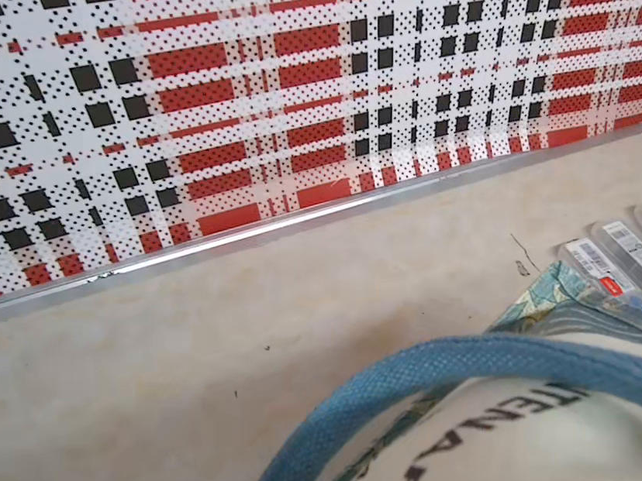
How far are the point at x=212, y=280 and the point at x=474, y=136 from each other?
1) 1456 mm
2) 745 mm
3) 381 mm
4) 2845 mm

3

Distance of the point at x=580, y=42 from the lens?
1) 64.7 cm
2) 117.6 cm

1

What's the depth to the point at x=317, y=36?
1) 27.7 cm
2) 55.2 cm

2

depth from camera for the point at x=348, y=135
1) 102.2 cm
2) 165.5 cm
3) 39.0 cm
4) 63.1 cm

4

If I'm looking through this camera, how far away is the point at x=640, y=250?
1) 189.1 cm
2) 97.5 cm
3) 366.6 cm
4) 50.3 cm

4

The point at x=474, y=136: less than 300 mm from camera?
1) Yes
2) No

2

